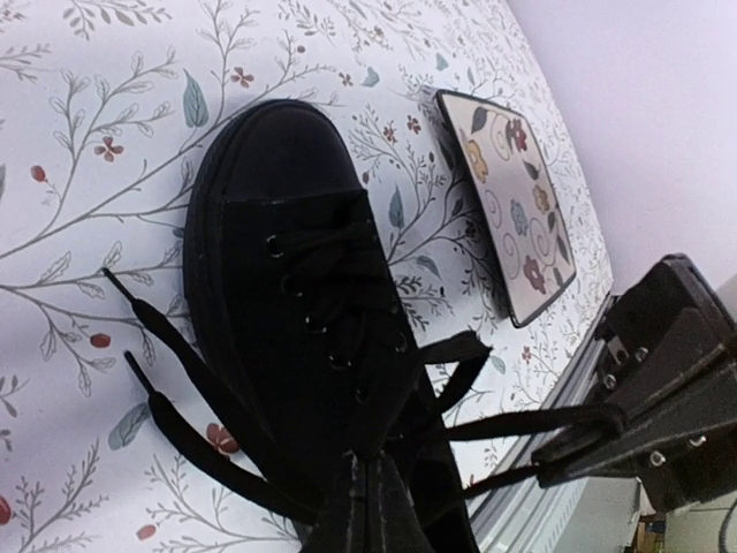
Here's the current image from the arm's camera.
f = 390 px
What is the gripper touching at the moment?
It is touching a black shoelace.
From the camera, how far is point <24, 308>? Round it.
10 cm.
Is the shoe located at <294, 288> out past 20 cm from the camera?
No.
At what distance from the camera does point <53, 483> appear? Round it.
10 cm.
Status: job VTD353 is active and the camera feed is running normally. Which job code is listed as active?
The active job code is VTD353.
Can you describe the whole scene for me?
A black lace-up shoe lies on a white surface printed with branches, leaves and small red flowers. Black robot gripper parts reach in from the right and the bottom, close to the laces. A flat, square-shaped piece with a colourful floral design sits nearby.
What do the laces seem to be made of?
Woven fabric
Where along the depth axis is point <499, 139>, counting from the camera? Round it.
37 cm.
